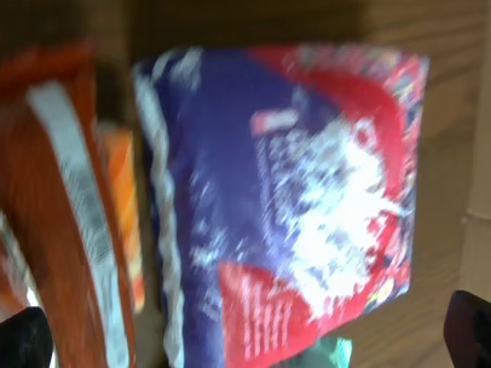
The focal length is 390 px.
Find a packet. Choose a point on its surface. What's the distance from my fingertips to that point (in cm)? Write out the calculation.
Where the fingertips would meet: at (236, 334), depth ~ 9.5 cm
Packet: at (282, 124), depth ~ 13.5 cm
Forward = object depth - fingertip depth = 13.5 - 9.5 = 4.0 cm
Right of the fingertips ~ 1.6 cm
Down from the fingertips ~ -5.8 cm
Straight-line distance = sqrt(forward**2 + right**2 + down**2) = sqrt(4.0**2 + 1.6**2 + (-5.8)**2) = 7.2 cm
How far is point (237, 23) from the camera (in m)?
0.179
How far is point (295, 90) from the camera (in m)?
0.137
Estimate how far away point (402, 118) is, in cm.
16.8
